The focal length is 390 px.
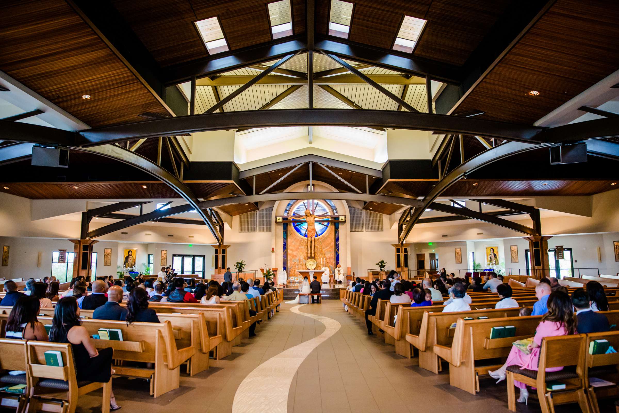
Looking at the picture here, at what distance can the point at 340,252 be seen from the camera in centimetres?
2177

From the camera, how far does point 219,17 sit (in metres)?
5.64

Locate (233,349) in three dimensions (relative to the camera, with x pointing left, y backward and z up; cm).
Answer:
(126, -642, -237)

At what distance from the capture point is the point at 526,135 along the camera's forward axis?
652 centimetres

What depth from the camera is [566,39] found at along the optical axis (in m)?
4.32

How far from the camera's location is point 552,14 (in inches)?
155

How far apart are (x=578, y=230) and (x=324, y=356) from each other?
13.1 meters

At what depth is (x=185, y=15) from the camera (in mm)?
5297

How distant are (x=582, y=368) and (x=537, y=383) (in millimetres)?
432

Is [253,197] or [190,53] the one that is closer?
[190,53]

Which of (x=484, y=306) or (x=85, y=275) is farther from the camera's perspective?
(x=85, y=275)

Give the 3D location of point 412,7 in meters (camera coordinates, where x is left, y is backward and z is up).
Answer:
(-1.42, -5.29, 2.73)

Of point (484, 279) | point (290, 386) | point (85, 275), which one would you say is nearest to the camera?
point (290, 386)

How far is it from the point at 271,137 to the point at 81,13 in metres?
11.6

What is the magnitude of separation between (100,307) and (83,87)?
119 inches

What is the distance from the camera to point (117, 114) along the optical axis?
251 inches

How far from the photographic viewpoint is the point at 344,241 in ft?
71.7

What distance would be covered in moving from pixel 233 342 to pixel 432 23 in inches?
233

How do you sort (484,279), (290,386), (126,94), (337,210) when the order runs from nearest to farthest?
(290,386) < (126,94) < (484,279) < (337,210)

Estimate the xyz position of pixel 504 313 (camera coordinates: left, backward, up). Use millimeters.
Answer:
(-2468, -4867, -1350)

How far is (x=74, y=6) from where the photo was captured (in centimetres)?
378

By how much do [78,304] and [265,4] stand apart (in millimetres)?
5258

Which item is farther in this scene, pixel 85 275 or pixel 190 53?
pixel 85 275
